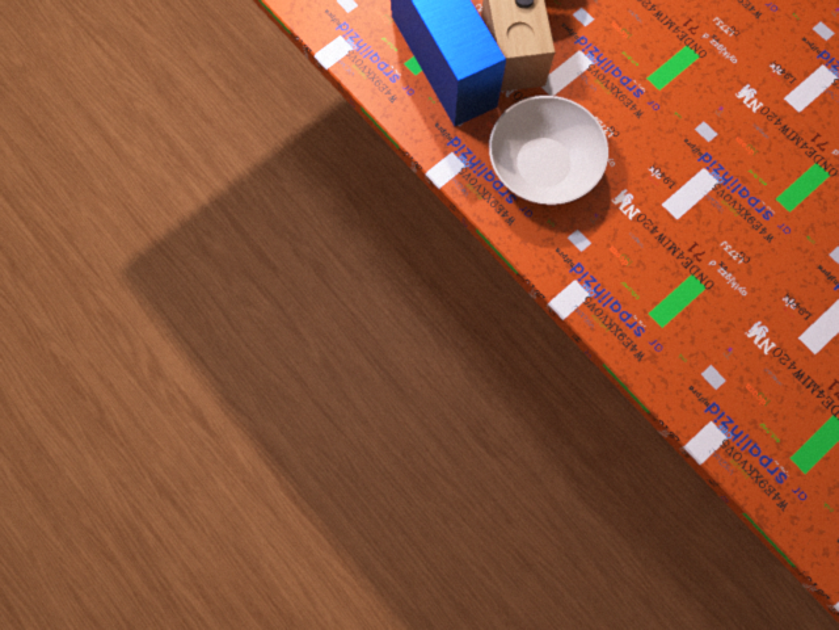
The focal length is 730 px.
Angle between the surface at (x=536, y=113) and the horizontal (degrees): 46
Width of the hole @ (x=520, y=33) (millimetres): 29
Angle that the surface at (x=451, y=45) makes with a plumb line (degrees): 90
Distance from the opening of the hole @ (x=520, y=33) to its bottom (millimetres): 3
